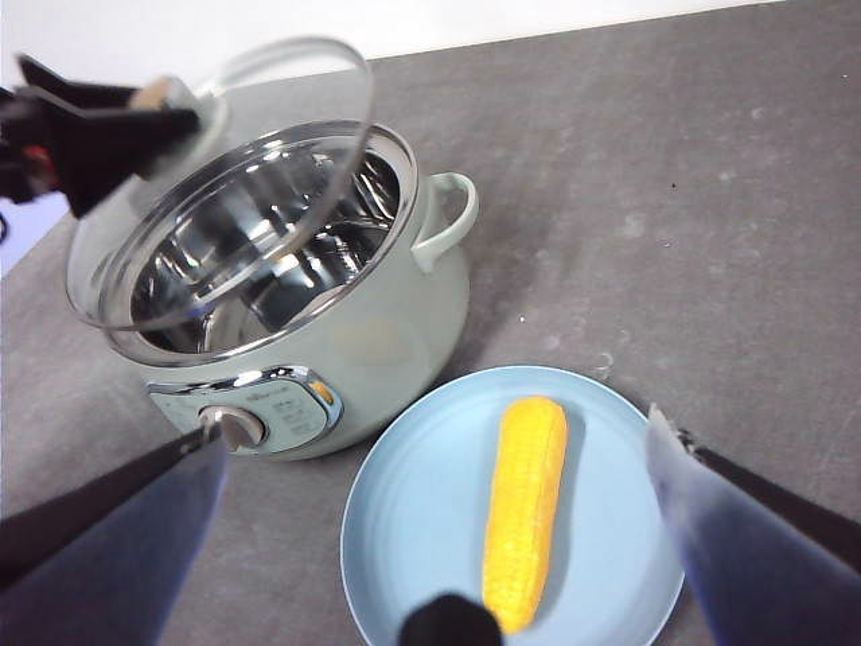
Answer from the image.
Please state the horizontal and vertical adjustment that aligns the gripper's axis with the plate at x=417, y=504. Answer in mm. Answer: left 14 mm / down 178 mm
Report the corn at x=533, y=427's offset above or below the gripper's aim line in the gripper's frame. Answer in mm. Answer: down 116 mm
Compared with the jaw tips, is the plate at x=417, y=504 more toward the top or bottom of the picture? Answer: bottom
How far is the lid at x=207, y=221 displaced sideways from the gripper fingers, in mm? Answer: left 186 mm
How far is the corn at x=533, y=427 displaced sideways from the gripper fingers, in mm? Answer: right 55 mm
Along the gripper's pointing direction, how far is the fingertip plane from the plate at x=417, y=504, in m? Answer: around 0.205 m
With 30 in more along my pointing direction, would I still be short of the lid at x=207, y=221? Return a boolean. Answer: false
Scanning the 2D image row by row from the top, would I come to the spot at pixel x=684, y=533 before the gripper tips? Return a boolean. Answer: false
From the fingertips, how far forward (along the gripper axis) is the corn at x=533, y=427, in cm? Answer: around 19.6 cm
